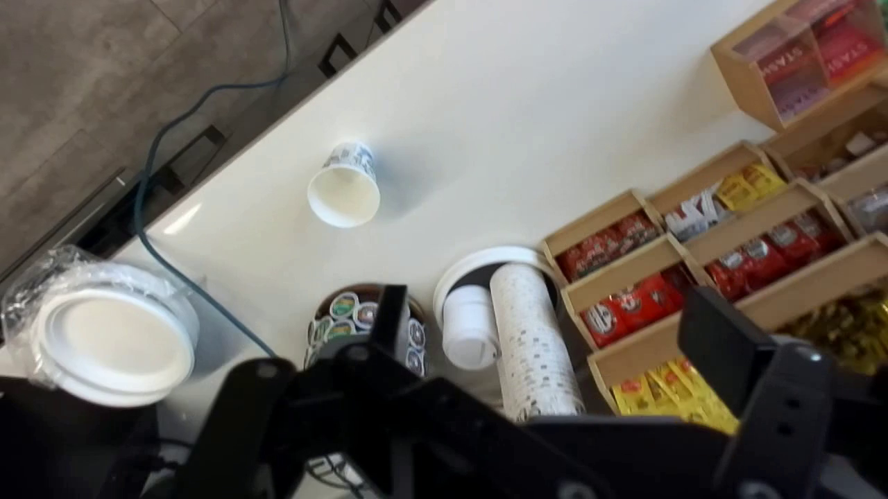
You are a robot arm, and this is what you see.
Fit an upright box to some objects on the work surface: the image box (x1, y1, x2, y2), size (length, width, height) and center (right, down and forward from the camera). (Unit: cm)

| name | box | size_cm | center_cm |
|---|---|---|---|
| white paper cup | [307, 142, 380, 228] | [8.6, 8.3, 11.4] | [-12.6, -9.4, 67.4] |

